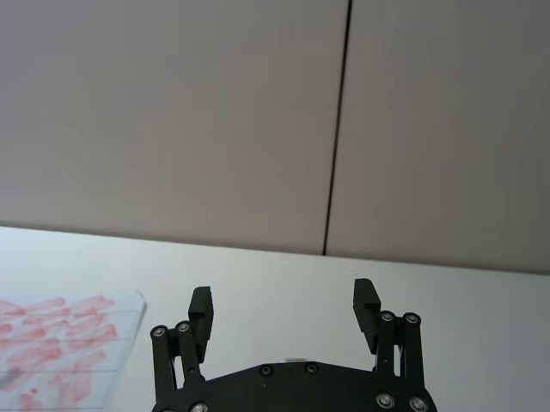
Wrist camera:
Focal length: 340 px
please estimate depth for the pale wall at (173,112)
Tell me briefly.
41.2 centimeters.

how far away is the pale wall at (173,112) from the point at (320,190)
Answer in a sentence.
That's roughly 20.6 centimeters.

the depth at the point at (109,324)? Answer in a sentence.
It's roughly 34.2 centimeters from the lens.

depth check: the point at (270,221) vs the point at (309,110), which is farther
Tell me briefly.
the point at (270,221)

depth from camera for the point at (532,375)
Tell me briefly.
32.5 centimeters or so.

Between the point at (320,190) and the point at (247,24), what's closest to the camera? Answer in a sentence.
The point at (247,24) is in front.

